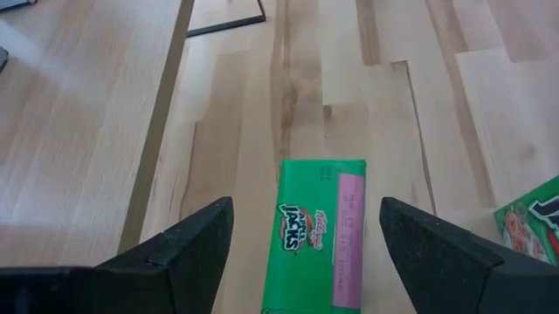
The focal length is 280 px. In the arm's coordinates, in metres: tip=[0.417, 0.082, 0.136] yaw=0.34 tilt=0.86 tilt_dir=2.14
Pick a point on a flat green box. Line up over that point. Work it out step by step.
Flat green box: pixel (317, 234)
Spot straight below the gripper: (314, 218)
Gap right in the picture ~ 0.001 m
Gap up in the picture ~ -0.007 m
Picture right, in the arm's axes = (cos(yaw), sin(yaw)) = (cos(0.34), sin(0.34)) = (0.943, 0.333)
Picture up, in the arm's axes = (-sin(yaw), cos(yaw)) = (-0.333, 0.943)
Move = gap right * picture right + gap up * picture up = 0.001 * (0.943, 0.333) + (-0.007) * (-0.333, 0.943) = (0.003, -0.006) m
New position = tip + move = (0.417, 0.082) + (0.003, -0.006) = (0.420, 0.076) m
Distance to move = sqrt(0.003**2 + (-0.006)**2) = 0.007 m
Lined up before the move (within 0.02 m)? 0.007 < 0.02, so yes
